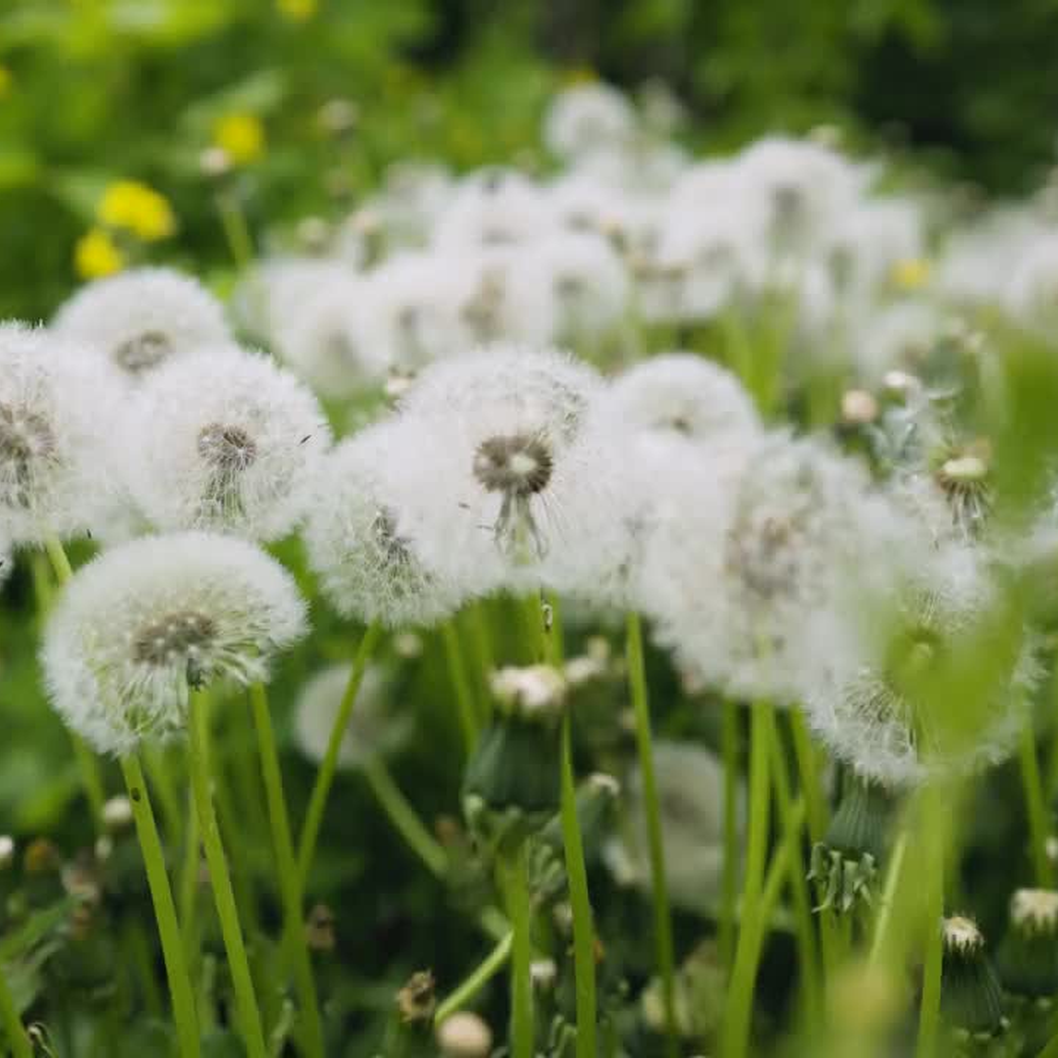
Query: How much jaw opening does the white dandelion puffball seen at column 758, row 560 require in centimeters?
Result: The span of the white dandelion puffball seen at column 758, row 560 from edge to edge is 4.2 centimetres.
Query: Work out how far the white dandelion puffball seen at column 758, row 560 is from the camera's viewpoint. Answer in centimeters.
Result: As far as I can tell, the white dandelion puffball seen at column 758, row 560 is 28.3 centimetres from the camera.
